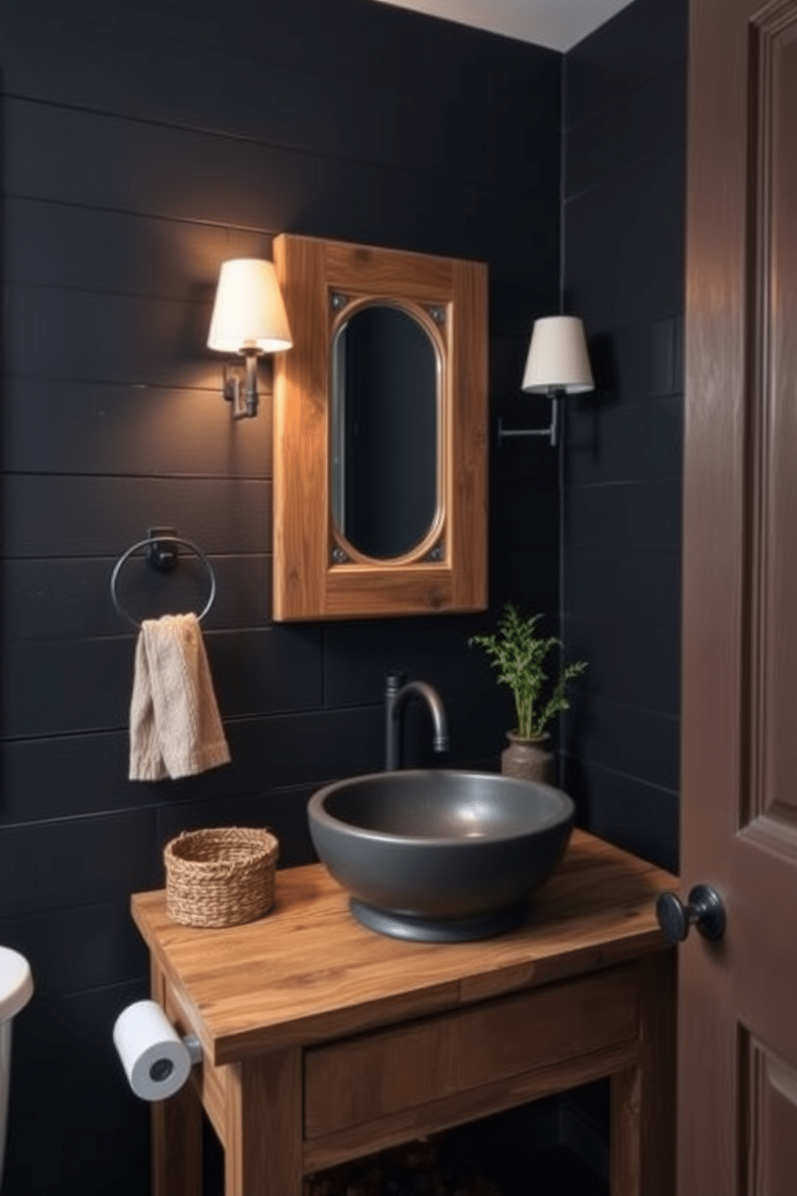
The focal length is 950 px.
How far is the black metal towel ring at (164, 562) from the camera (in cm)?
161.0
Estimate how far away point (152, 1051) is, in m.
1.280
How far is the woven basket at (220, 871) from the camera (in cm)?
143.6
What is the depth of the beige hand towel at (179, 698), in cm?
154.4
